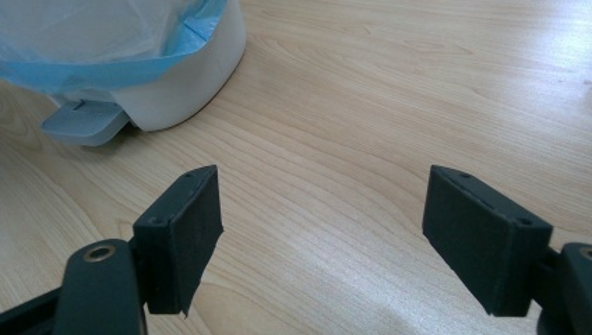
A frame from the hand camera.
[request] Estimate the camera's range to the spot at (295, 16).
1) 17 centimetres
2) 37 centimetres
[reply] 2) 37 centimetres
[request] Estimate the camera's range to the spot at (211, 193).
1) 21 centimetres
2) 14 centimetres
3) 9 centimetres
4) 6 centimetres
[reply] 3) 9 centimetres
[request] Estimate the camera's range to the spot at (525, 158).
1) 19 centimetres
2) 12 centimetres
3) 30 centimetres
[reply] 1) 19 centimetres
